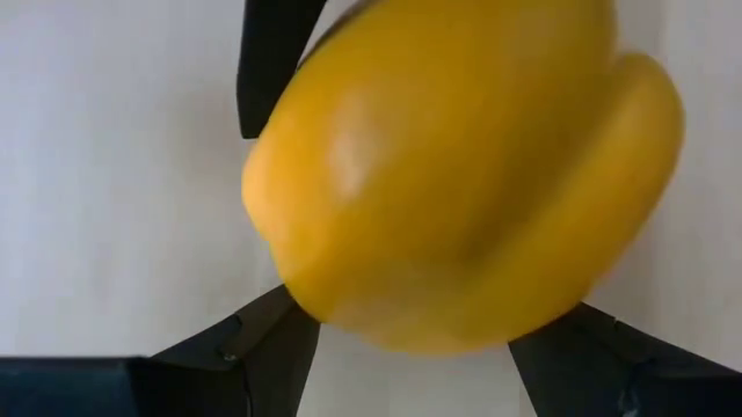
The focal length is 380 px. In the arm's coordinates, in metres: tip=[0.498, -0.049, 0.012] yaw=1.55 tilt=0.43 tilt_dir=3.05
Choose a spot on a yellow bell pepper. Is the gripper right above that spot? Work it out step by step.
Yellow bell pepper: pixel (451, 174)
Where the gripper would land: (409, 277)
Gap right in the image ≈ 0.001 m
Gap up in the image ≈ 0.021 m
Image right, in the arm's axes = (cos(yaw), sin(yaw)) = (cos(1.55), sin(1.55)) = (0.021, 1.000)
Image up, in the arm's axes = (-sin(yaw), cos(yaw)) = (-1.000, 0.021)
Move = gap right * image right + gap up * image up = 0.001 * (0.021, 1.000) + 0.021 * (-1.000, 0.021) = (-0.021, 0.001) m
Goal = tip + move = (0.498, -0.049) + (-0.021, 0.001) = (0.477, -0.048) m
Length of the move = sqrt((-0.021)^2 + 0.001^2) = 0.021 m
Lined up (within 0.02 m)? 0.021 >= 0.02, so no
